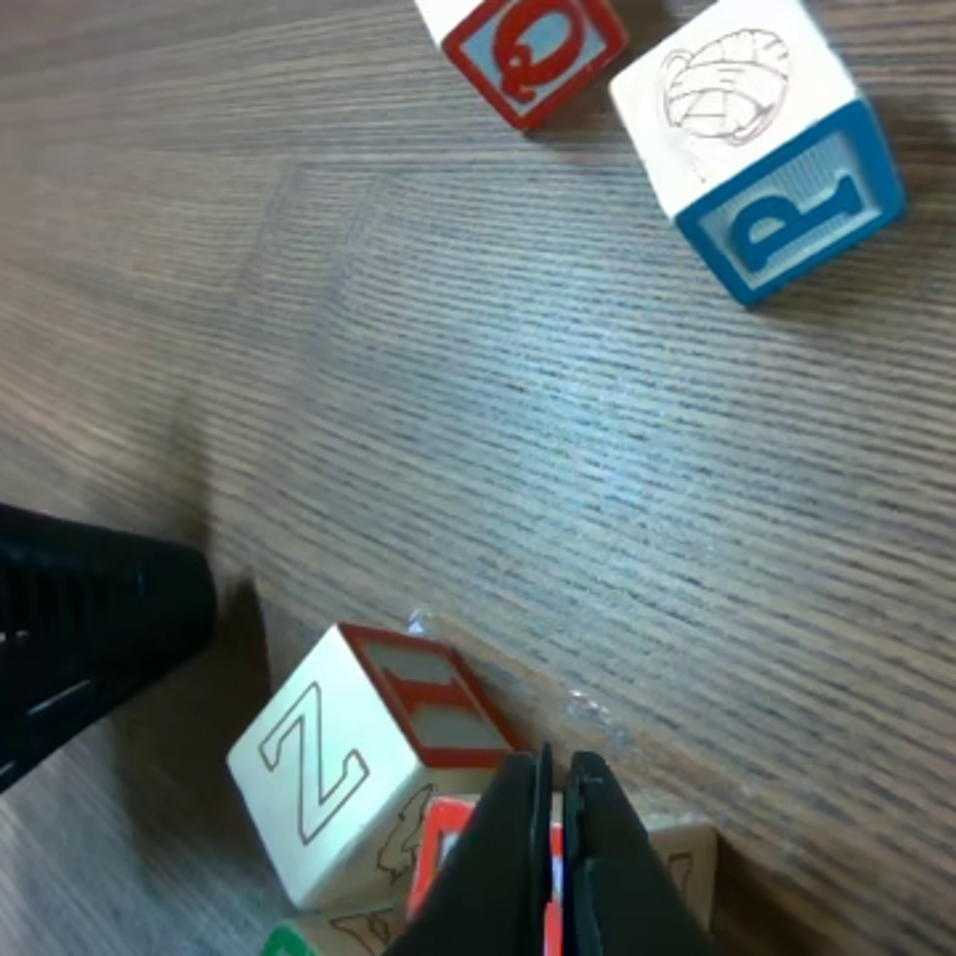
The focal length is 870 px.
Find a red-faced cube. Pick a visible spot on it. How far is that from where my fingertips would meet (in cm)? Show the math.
Where the fingertips would meet: pixel (553, 792), depth ~ 9.5 cm
Red-faced cube: pixel (378, 734), depth ~ 12.1 cm
Ahead = object depth - fingertip depth = 12.1 - 9.5 = 2.6 cm
Right of the fingertips ~ -2.5 cm
Down from the fingertips ~ 0.2 cm
Total distance = sqrt(ahead**2 + right**2 + down**2) = sqrt(2.6**2 + (-2.5)**2 + 0.2**2) = 3.6 cm
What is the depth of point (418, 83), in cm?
20.7
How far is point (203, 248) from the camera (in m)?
0.24
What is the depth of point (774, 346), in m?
0.14
